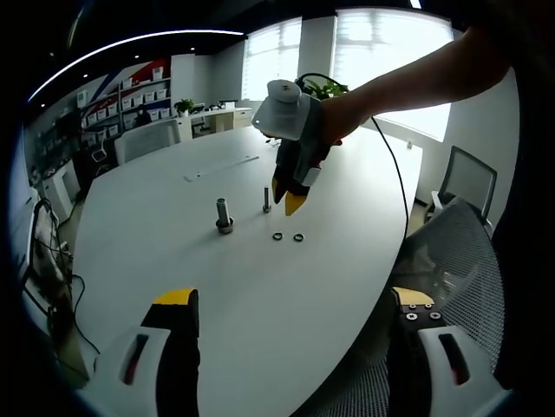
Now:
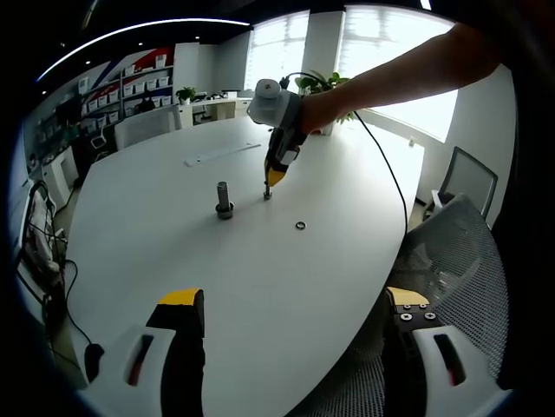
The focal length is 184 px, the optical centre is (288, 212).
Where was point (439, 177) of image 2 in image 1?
[438, 177]
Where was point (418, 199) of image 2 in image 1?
[418, 199]
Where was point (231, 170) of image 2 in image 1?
[230, 184]
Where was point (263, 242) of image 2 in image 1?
[262, 255]
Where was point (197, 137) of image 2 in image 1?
[196, 151]
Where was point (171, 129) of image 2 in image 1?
[170, 143]
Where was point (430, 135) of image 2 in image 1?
[427, 135]
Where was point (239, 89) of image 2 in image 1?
[237, 100]
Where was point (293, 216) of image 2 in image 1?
[292, 228]
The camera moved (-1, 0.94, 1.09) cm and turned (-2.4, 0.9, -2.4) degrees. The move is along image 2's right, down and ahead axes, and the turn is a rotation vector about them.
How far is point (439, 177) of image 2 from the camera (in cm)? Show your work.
Same point in image 1: (438, 177)
Lens distortion: too large to triangulate
Estimated depth ≈ 179.1 cm
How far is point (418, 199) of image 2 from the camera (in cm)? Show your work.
Same point in image 1: (418, 199)
Lens distortion: too large to triangulate
Estimated depth ≈ 212.1 cm
